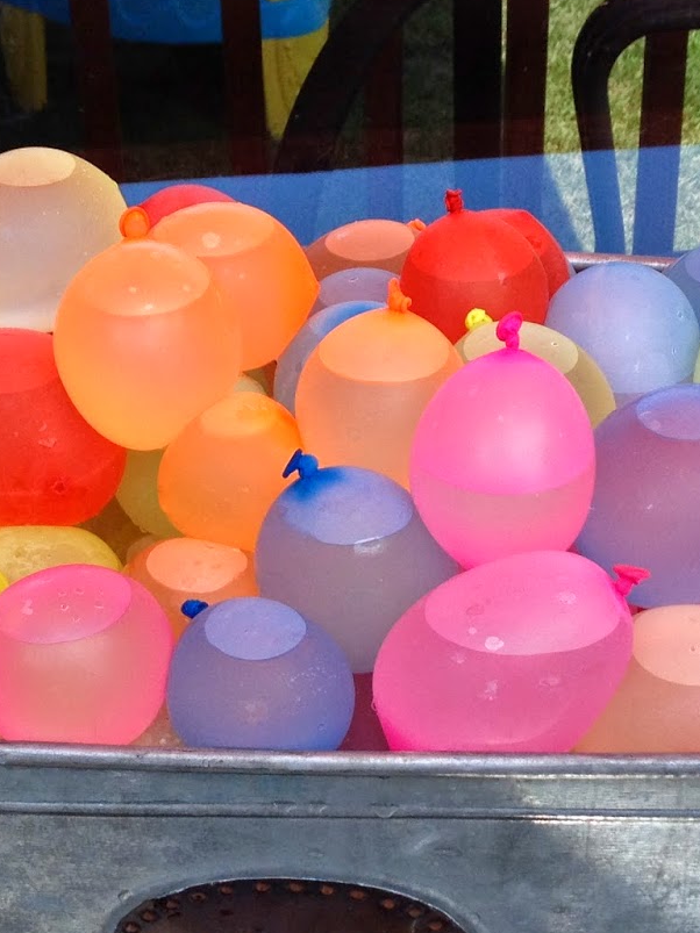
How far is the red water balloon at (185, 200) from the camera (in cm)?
90.7
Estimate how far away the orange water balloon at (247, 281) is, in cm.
79.5
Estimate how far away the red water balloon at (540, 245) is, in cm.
87.3
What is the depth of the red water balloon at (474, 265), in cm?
80.5
